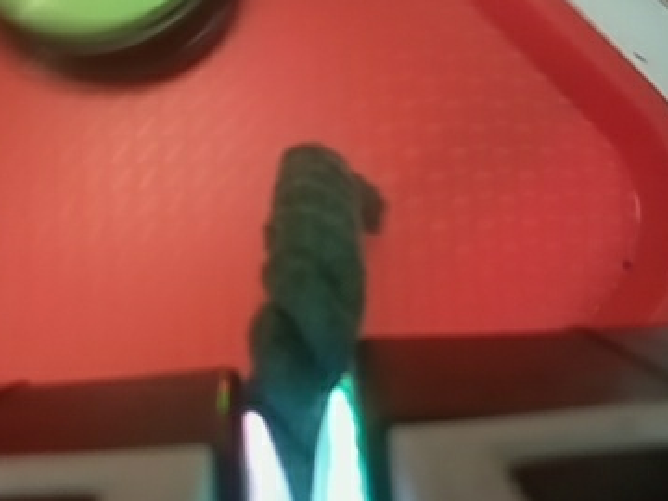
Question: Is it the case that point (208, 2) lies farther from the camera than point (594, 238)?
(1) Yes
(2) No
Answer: (2)

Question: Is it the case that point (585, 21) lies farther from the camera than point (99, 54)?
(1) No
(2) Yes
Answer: (2)

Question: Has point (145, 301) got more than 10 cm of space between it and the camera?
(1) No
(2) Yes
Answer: (2)

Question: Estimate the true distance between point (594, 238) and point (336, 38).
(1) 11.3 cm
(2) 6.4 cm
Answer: (1)

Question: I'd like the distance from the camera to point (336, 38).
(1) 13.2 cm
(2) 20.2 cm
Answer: (2)

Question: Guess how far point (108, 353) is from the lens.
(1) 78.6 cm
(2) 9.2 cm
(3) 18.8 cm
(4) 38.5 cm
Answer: (3)

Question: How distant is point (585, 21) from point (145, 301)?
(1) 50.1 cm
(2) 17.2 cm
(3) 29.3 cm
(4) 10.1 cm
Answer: (2)

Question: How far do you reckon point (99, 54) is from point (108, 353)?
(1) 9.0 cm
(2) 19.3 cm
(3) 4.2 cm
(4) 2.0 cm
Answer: (1)

